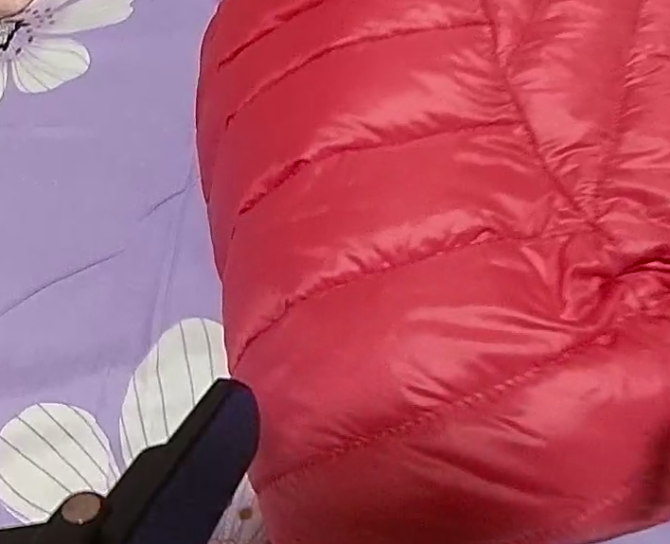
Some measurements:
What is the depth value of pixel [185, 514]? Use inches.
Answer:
It's about 3.6 inches away.
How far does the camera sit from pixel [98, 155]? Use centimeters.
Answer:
Its depth is about 34.3 centimeters.
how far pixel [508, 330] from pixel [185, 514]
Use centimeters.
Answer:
Just about 8.4 centimeters.
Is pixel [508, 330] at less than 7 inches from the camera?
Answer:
yes
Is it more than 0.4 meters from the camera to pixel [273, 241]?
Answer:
no
